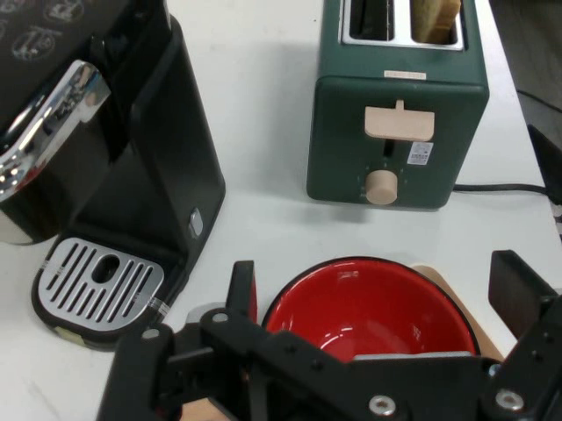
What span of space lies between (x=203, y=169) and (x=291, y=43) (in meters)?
0.28

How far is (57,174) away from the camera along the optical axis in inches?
11.06

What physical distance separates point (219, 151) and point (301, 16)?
0.24 meters

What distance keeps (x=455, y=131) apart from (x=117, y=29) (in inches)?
10.12

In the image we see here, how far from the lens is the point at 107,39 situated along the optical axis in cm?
29.4

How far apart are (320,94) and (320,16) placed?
13.17 inches

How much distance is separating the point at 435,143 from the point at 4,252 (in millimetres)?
394

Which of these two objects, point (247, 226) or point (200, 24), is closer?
point (247, 226)

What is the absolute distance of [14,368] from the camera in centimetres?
43.0

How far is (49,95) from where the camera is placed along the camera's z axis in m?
0.27

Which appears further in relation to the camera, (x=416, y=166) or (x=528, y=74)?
(x=528, y=74)

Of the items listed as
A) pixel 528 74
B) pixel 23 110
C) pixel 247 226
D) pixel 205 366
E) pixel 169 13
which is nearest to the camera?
pixel 205 366

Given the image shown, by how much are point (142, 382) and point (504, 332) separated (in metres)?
0.41

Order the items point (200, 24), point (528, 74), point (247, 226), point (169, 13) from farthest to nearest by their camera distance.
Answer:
point (528, 74)
point (200, 24)
point (247, 226)
point (169, 13)

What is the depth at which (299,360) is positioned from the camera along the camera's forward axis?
4.29 inches

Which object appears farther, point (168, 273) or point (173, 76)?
point (168, 273)

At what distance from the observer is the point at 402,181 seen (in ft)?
1.56

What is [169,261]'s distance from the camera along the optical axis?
0.46 m

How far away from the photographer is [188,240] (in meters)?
0.45

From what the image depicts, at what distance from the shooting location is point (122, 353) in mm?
121

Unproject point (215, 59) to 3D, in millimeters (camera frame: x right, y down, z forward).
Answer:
(-79, -181, 638)

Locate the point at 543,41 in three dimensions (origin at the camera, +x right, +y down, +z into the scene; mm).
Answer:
(763, -492, 1564)

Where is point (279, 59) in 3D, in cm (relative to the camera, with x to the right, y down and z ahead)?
(-0.2, -18.1, 63.8)
